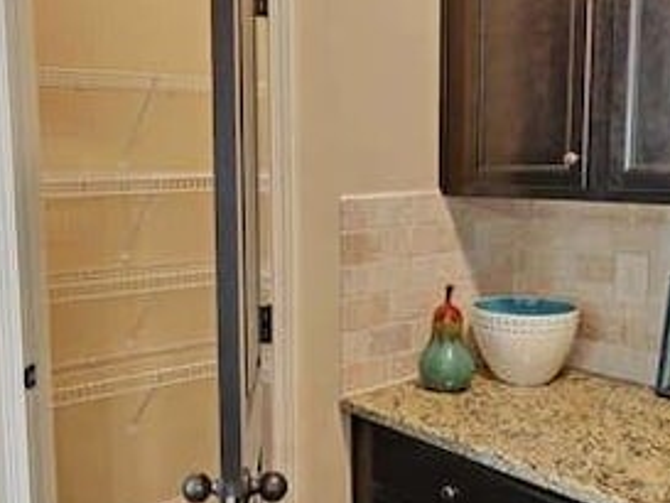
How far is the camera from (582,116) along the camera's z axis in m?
1.81

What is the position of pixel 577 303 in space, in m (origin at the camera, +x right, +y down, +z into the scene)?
(0.63, 0.13, 2.19)

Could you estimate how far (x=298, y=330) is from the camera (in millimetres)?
1947

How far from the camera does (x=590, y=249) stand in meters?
2.16

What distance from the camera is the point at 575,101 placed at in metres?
1.82

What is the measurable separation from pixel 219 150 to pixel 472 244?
1.13m

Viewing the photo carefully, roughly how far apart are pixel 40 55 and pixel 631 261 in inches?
80.5

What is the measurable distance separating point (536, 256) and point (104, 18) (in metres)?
1.78

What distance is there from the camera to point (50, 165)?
2.89m

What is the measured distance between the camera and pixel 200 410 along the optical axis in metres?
3.40

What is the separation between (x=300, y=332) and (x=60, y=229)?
1356mm

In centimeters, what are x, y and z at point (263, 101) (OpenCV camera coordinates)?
(-16, -34, 190)

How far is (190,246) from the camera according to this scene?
10.8 ft

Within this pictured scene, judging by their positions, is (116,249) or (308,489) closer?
(308,489)

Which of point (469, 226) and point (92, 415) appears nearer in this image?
point (469, 226)

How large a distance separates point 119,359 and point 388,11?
1.78 meters

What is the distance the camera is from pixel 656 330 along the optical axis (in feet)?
6.70

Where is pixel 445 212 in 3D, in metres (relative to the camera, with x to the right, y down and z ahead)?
(0.28, -0.10, 2.14)

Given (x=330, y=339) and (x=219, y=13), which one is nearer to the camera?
(x=219, y=13)

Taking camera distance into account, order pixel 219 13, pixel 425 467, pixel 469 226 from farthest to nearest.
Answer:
1. pixel 469 226
2. pixel 425 467
3. pixel 219 13

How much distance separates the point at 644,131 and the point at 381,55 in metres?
0.63

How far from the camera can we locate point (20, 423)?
212cm

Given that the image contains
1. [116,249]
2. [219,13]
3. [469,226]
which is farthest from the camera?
[116,249]
